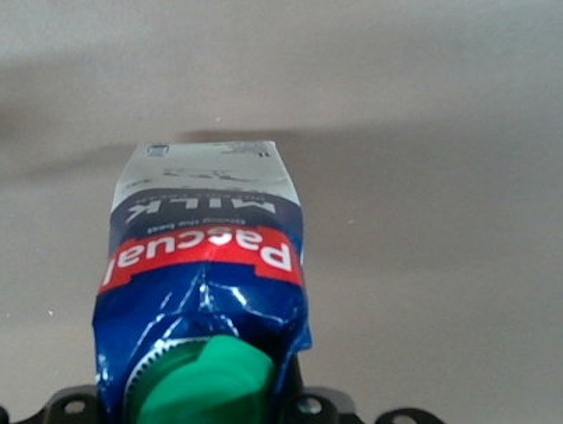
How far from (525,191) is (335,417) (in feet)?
0.93

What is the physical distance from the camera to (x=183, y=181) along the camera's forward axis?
164mm

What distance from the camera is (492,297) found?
374 mm

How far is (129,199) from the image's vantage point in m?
0.15

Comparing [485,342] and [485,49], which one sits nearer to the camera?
[485,49]

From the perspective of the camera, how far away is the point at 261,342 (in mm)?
120

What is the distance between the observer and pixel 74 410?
0.12m

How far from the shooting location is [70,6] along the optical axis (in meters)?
0.30

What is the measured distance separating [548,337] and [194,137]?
0.28 meters

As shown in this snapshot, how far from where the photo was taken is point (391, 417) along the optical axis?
0.12 meters

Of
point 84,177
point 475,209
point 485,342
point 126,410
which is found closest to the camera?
point 126,410

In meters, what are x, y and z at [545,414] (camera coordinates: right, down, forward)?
(0.186, 0.143, 0.402)

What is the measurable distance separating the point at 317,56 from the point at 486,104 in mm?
109

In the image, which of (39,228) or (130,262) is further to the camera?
(39,228)

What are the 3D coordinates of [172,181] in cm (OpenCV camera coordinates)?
(-3.3, -0.9, 16.4)

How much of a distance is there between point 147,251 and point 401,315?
276 mm

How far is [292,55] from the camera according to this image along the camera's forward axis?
32.2cm

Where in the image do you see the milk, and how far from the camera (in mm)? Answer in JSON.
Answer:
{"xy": [200, 258], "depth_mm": 122}
